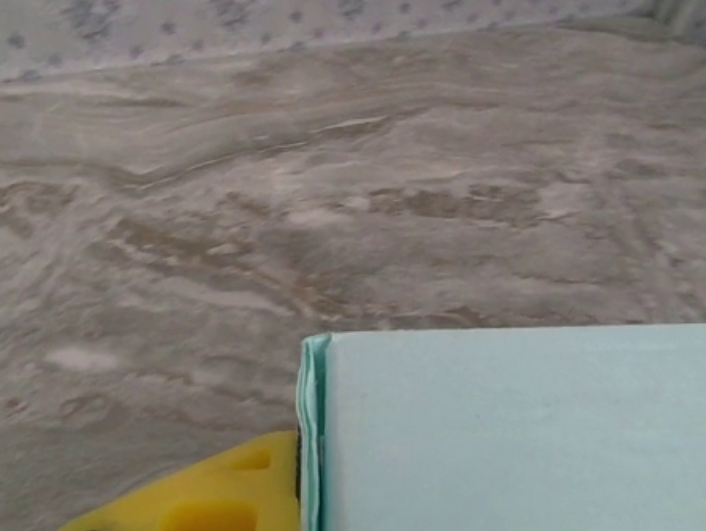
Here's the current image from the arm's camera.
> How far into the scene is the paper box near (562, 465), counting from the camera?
6.6 centimeters.
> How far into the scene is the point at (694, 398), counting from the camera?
7.4 centimeters.
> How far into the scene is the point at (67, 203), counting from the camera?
35.0 centimeters.
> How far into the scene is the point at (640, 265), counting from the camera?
39.2 centimeters.
